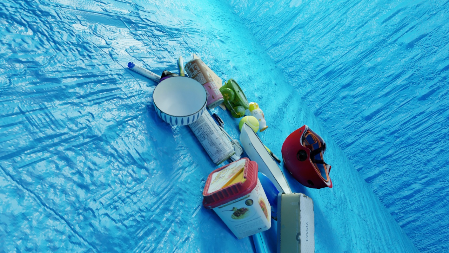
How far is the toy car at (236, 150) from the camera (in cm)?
86.9
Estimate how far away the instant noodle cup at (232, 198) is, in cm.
64.8
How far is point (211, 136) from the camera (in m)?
0.74
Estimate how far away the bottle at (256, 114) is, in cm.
116.6
